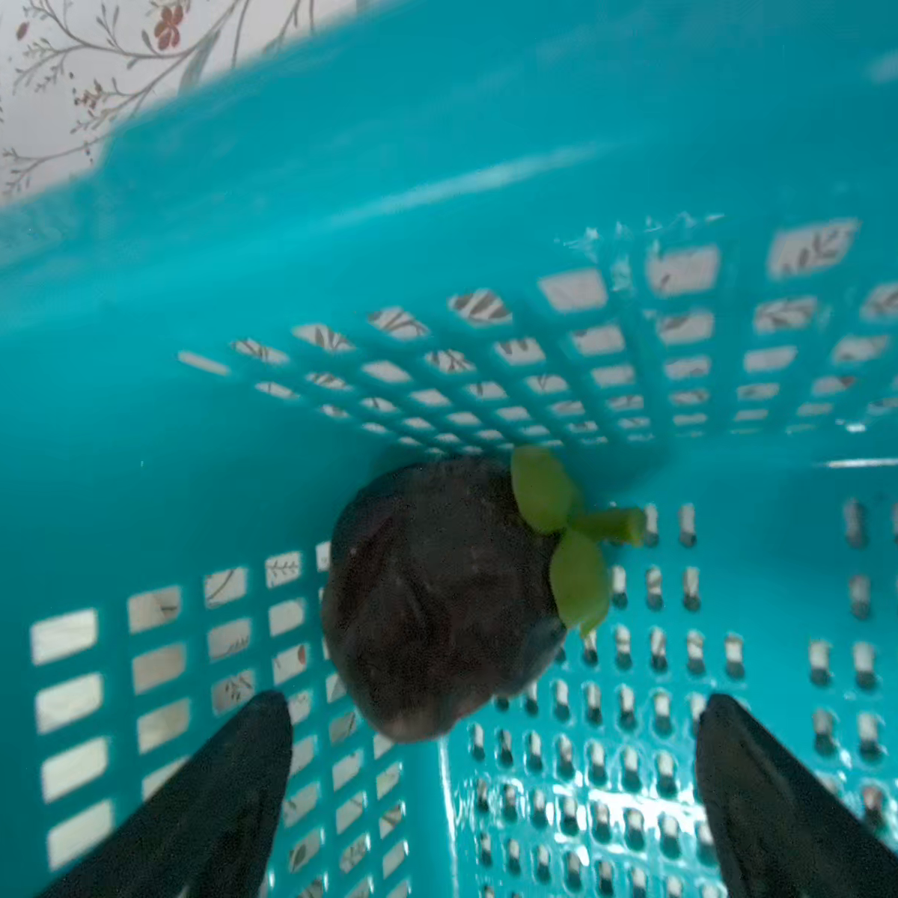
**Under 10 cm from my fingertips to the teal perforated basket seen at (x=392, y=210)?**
Yes.

